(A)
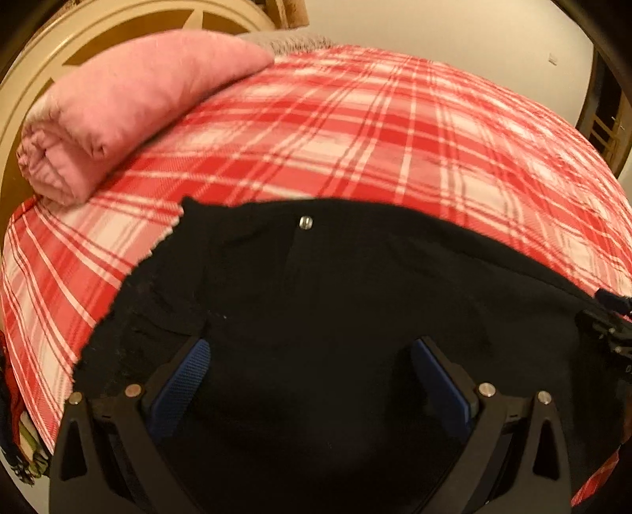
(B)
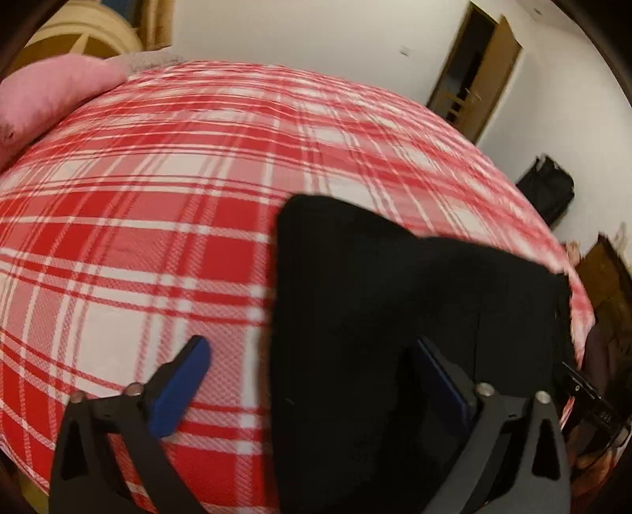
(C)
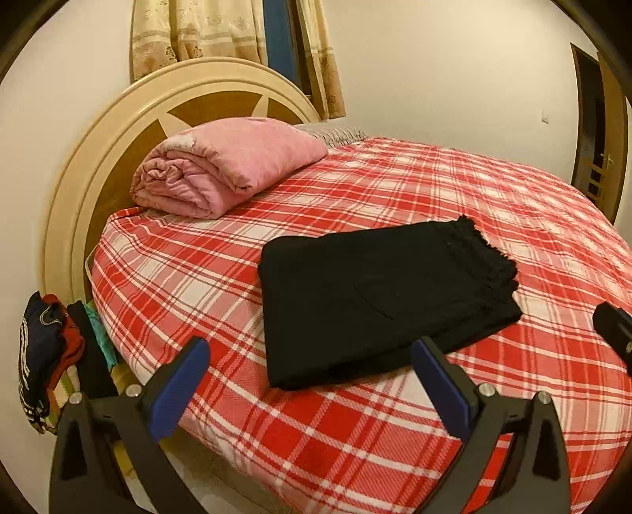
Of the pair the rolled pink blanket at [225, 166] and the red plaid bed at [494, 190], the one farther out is the red plaid bed.
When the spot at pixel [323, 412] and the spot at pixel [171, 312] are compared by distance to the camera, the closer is the spot at pixel [323, 412].
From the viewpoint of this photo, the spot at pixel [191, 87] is 69.1 cm away.
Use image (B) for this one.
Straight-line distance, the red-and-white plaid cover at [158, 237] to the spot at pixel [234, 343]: 8.7 cm.
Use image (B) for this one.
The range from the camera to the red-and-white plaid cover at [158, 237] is 13.6 cm.
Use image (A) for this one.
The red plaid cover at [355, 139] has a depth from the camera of 23.1 cm.
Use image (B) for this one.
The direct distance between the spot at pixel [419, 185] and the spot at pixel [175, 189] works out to 28.5 cm.
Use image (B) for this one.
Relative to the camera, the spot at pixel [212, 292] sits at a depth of 12.7 cm.
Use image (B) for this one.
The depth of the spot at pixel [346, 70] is 152.9 cm.
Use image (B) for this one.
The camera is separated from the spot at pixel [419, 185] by 28.5 cm.
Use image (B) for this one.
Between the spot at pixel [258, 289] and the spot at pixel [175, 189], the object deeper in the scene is the spot at pixel [175, 189].
